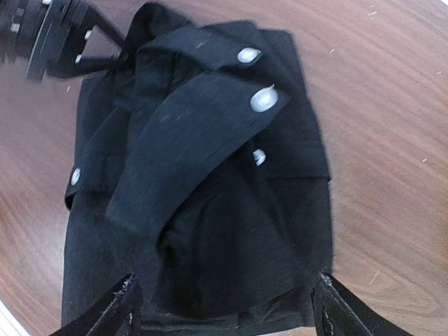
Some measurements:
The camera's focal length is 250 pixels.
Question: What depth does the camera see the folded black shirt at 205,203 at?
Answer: Approximately 15.7 cm

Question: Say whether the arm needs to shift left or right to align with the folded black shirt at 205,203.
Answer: Left

